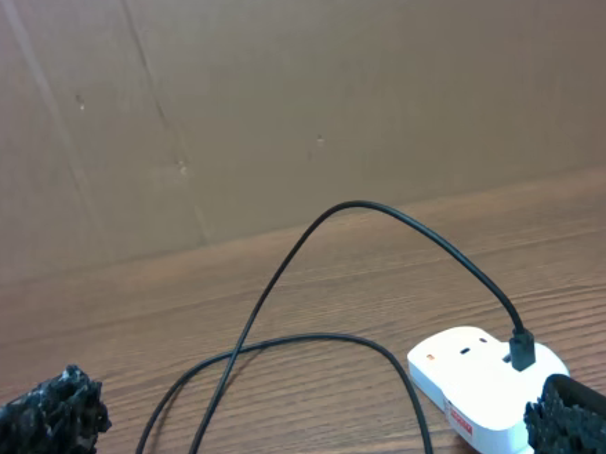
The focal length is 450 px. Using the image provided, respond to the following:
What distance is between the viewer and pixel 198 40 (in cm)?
55.4

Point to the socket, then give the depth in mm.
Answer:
(479, 378), 250 mm

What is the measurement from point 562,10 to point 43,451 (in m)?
0.646

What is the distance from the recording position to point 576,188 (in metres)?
0.549

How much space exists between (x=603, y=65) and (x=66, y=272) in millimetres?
792

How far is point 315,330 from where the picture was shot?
41.6cm

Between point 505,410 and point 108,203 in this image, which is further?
point 108,203

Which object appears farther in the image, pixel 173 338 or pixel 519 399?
pixel 173 338

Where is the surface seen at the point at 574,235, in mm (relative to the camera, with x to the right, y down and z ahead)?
(286, 9, 455)

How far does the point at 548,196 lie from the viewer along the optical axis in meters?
0.548

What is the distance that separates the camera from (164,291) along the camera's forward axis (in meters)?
0.554

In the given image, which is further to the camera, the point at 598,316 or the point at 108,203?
the point at 108,203

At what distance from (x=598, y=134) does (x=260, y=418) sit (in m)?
0.560

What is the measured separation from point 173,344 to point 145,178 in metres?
0.268

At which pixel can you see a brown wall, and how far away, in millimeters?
(298, 97), 575 millimeters

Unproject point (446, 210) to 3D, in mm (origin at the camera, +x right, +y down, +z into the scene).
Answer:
(187, -21, 576)

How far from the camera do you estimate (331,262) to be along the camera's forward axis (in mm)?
522

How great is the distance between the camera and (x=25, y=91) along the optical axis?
58.5 cm

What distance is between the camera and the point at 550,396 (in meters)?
0.088
